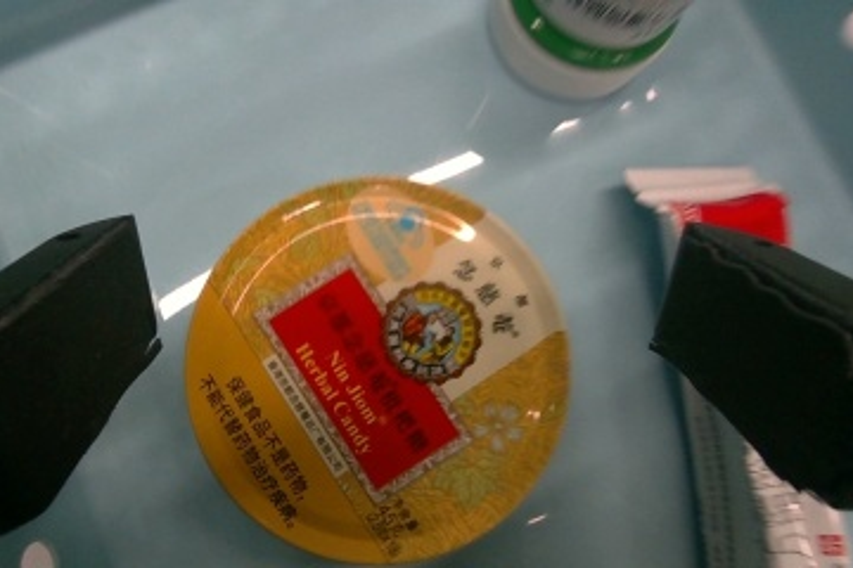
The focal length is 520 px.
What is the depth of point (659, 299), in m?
0.119
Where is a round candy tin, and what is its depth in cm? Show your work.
Position in the image: (377, 363)
Edge pixels: (188, 371), (567, 371)
Apparent size = 567 - 188 = 379 px
Real size ≈ 6.8 cm
Distance from the camera = focal length × real size / apparent size = 520 × 6.8 / 379 = 9.3 cm
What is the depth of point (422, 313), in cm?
9.3
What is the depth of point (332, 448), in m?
0.091
